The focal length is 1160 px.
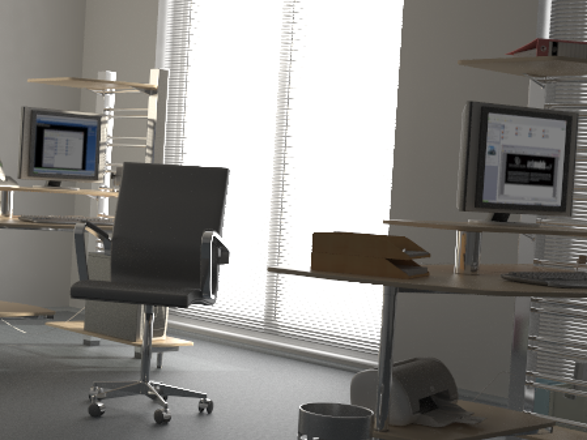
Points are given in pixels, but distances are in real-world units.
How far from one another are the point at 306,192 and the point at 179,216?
172 centimetres

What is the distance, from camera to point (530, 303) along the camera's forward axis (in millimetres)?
4584

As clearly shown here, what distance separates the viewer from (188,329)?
7.22m

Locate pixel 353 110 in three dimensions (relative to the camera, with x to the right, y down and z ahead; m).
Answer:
(0.33, -0.62, 6.58)

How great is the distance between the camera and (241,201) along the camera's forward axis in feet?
23.0

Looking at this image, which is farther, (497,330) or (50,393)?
(497,330)

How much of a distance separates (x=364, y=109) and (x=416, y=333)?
1259 mm

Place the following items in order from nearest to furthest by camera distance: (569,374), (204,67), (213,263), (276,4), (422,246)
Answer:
(213,263), (569,374), (422,246), (276,4), (204,67)

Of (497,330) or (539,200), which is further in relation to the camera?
(497,330)

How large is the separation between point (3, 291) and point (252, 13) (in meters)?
2.53

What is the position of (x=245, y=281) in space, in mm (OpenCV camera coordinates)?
(-294, 370, 6984)

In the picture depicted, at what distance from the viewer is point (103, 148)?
6.21 m

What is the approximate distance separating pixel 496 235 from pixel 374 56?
126 centimetres

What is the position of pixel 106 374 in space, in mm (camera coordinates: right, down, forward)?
(-921, 760, 5656)

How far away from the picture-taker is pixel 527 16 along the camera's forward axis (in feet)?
18.4

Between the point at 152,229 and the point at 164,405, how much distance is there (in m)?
0.82

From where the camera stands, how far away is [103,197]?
6.52 m

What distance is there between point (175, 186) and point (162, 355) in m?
1.22

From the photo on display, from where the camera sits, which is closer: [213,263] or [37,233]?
[213,263]

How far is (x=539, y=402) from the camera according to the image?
513 centimetres

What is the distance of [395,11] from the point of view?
20.6 ft

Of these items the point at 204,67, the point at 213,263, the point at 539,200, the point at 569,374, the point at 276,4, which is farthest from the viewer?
the point at 204,67

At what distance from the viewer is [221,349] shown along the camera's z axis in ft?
22.2
